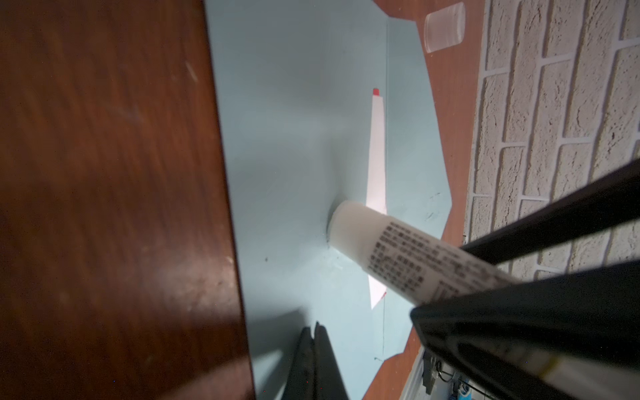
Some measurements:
From where the camera stands, is the translucent cap at [445, 28] or the white glue stick at [381, 246] closer?
Answer: The white glue stick is the nearer one.
Looking from the camera, how much further away is the surface at [409, 79] than the letter at [377, 155], in m?
Answer: Looks like 0.029 m.
What is the direct line distance between the letter at [377, 155] and the white glue stick at [381, 246], in m?
Answer: Straight line: 0.065 m.
